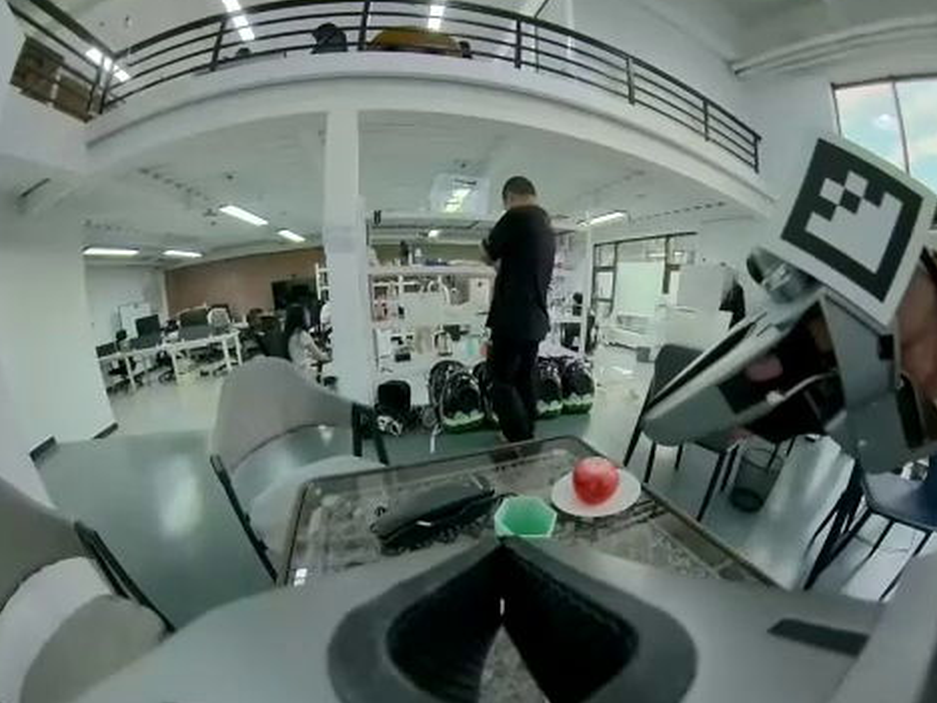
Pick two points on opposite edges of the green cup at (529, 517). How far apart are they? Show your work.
Physical size: about 7.3 cm
Endpoints: (493, 517), (555, 517)
Apparent size = 555 - 493 = 62 px
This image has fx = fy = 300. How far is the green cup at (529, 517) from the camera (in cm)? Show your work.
Depth = focal length * physical size / apparent size = 300 * 7.3 / 62 = 35.3 cm
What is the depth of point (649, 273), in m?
4.951
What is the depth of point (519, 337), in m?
1.531
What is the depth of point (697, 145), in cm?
233.5
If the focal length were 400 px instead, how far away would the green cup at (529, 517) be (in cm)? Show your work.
Depth = focal length * physical size / apparent size = 400 * 7.3 / 62 = 47.1 cm
